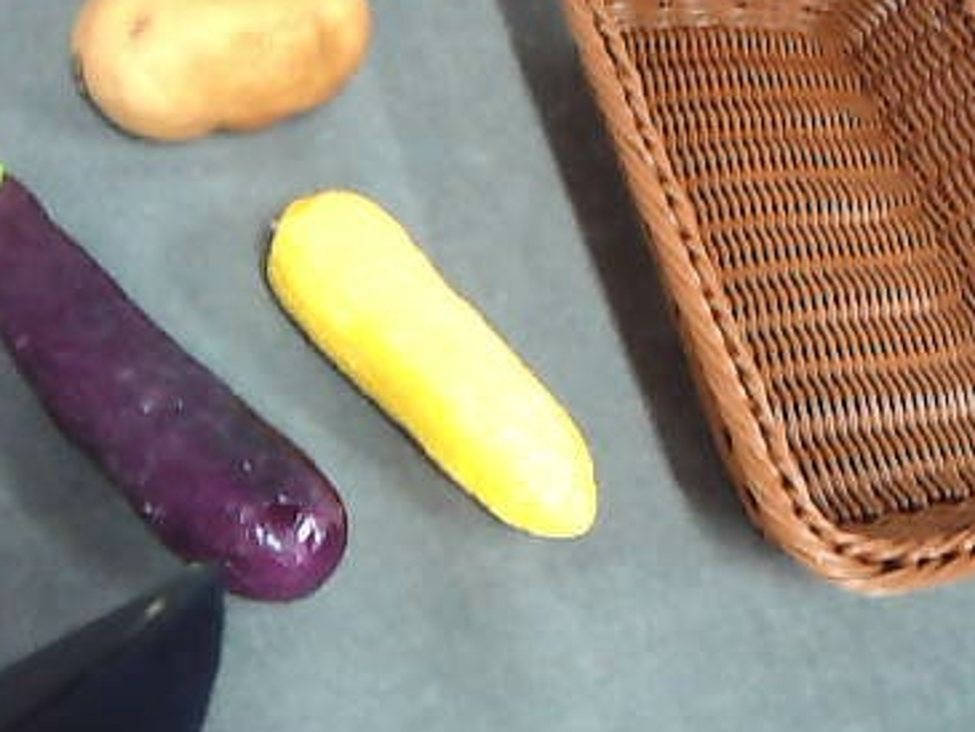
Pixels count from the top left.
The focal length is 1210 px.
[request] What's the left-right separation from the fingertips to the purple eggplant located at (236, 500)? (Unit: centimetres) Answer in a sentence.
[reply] Laterally, the purple eggplant lies away from the gripper tips by 10.4 centimetres to the left.
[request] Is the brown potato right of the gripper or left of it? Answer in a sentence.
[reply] Relative to the end effector, the brown potato falls on the left.
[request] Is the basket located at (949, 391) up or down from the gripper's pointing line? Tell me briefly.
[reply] Move the gripper down.
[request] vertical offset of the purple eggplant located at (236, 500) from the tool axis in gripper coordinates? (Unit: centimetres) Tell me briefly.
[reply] Move the gripper 7.4 centimetres down.
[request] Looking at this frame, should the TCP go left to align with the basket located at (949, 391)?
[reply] no
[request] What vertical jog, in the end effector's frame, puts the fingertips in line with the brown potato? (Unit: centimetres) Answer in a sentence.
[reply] Relative to where the jaws point in the wrist view, the brown potato is 3.4 centimetres up.
